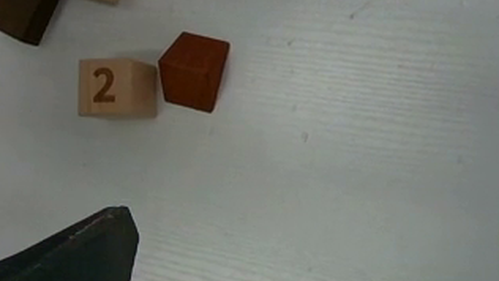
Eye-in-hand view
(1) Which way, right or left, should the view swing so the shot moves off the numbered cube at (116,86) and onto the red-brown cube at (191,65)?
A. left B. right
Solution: B
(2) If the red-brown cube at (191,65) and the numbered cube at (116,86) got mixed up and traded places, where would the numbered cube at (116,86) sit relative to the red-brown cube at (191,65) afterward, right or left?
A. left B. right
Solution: B
